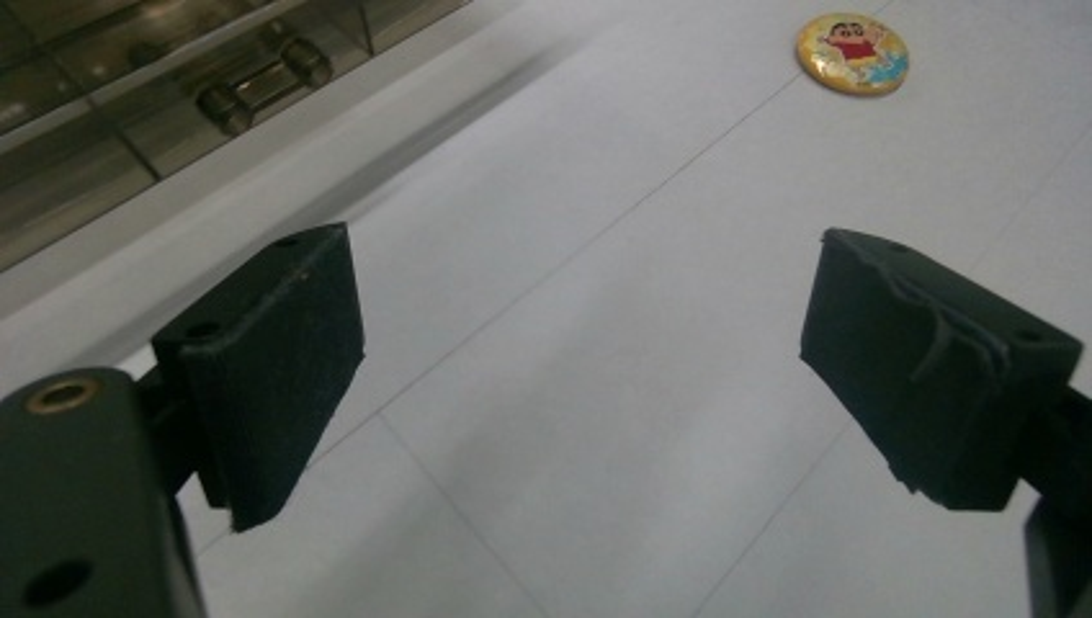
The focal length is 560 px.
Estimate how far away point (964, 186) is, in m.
0.20
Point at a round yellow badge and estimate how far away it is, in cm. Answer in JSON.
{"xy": [851, 52], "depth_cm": 22.0}
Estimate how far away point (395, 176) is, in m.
0.20
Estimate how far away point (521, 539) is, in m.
0.14
